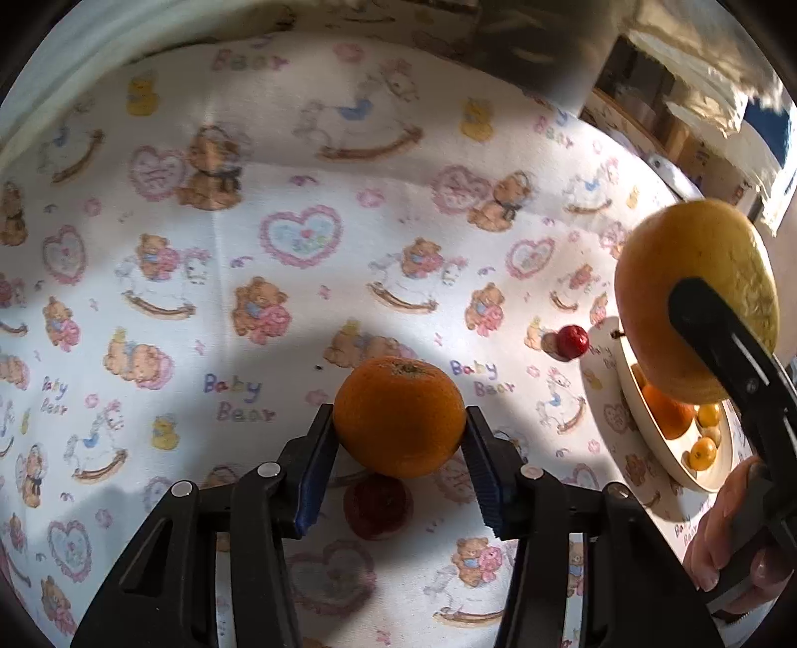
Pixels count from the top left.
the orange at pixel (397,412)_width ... 4.6 cm
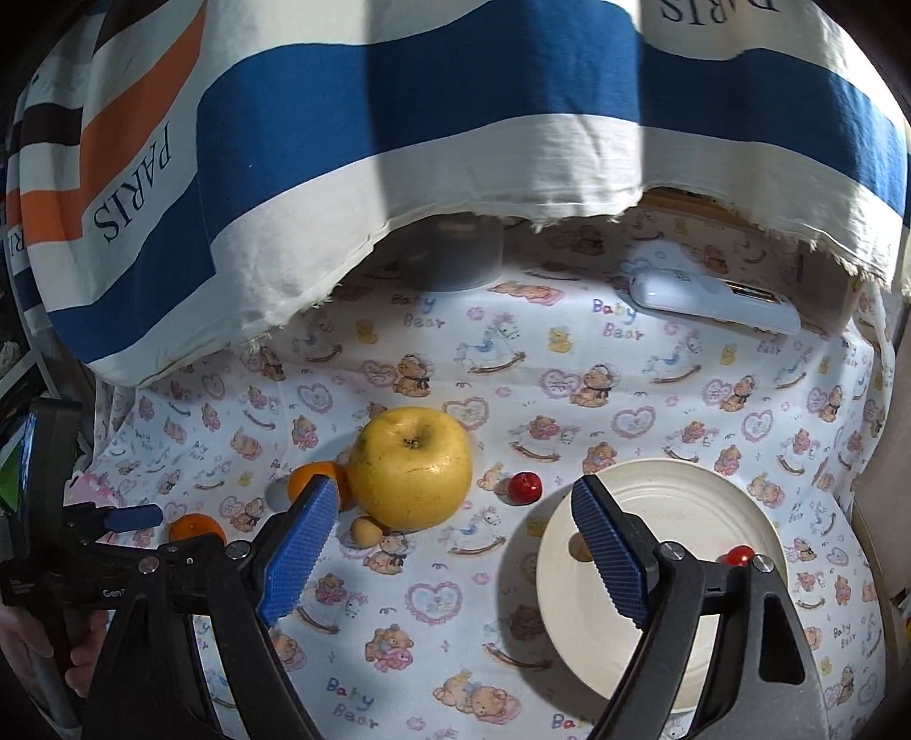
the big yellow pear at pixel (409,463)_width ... 8.4 cm
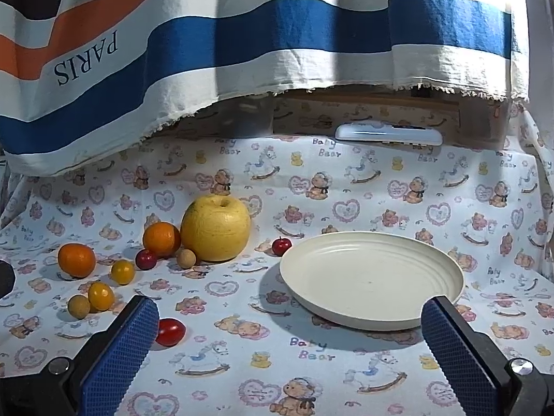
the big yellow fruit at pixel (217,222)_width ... 8.4 cm
